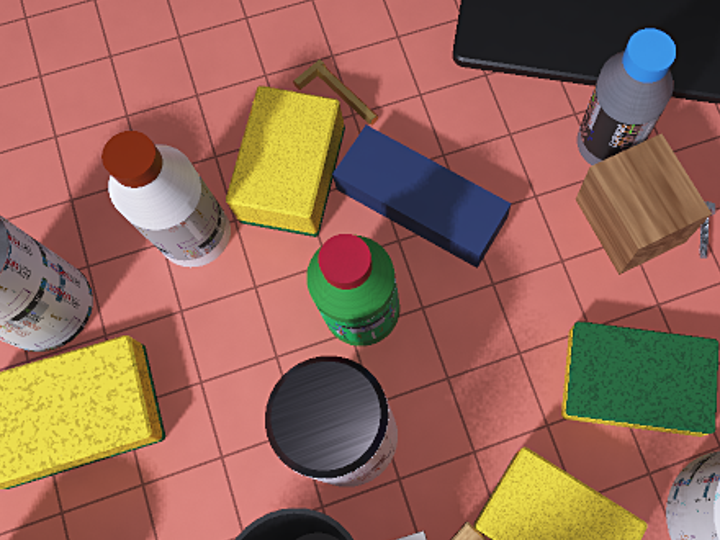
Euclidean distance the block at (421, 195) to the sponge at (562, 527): 24.3 cm
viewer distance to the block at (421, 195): 55.4 cm
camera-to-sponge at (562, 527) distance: 46.4 cm
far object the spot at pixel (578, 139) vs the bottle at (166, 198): the spot at pixel (578, 139)
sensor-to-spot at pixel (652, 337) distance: 51.0 cm
